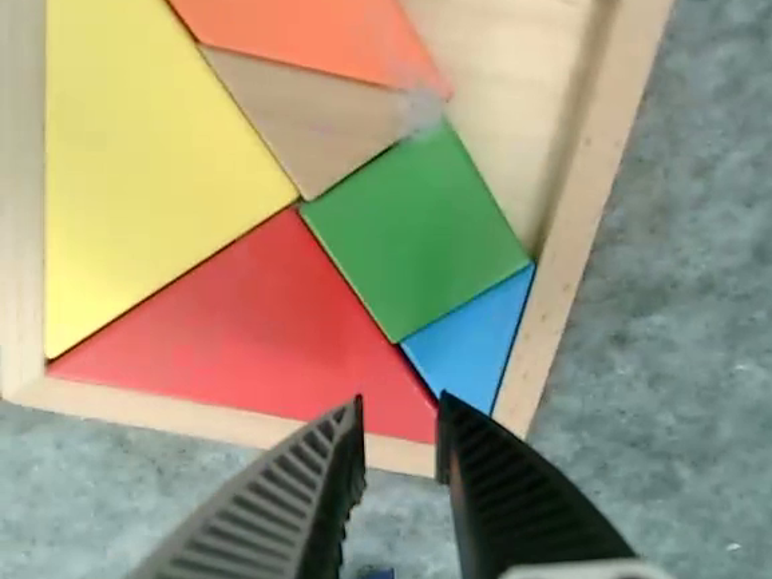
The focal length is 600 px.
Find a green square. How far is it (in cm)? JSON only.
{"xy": [408, 227], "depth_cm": 12.4}
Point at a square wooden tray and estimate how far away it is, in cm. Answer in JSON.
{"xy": [589, 222], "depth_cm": 12.4}
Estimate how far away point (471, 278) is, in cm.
13.1
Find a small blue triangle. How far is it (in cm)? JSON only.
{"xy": [468, 344], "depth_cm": 14.0}
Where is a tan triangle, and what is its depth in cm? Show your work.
Pixel: (309, 115)
Edge pixels: (298, 188), (321, 74)
Span in the image = √((321 − 298)² + (188 − 74)²) = 116 px
Real span ≈ 2.1 cm
Depth = focal length × real span ÷ span in the image = 600 × 2.1 ÷ 116 = 10.9 cm
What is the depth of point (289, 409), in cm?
14.4
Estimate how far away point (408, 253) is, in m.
0.127
